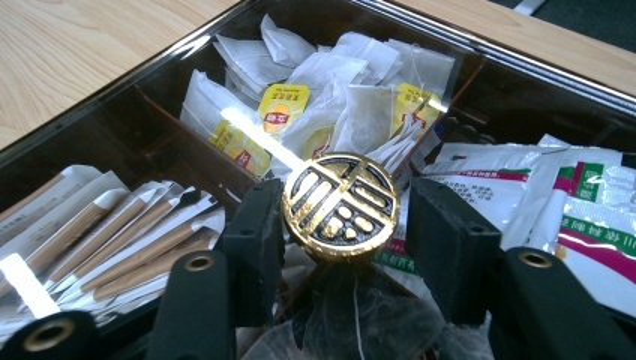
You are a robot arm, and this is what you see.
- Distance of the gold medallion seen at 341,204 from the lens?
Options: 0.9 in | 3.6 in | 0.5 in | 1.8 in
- 3.6 in
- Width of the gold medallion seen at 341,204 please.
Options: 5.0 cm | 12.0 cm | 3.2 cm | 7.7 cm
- 3.2 cm
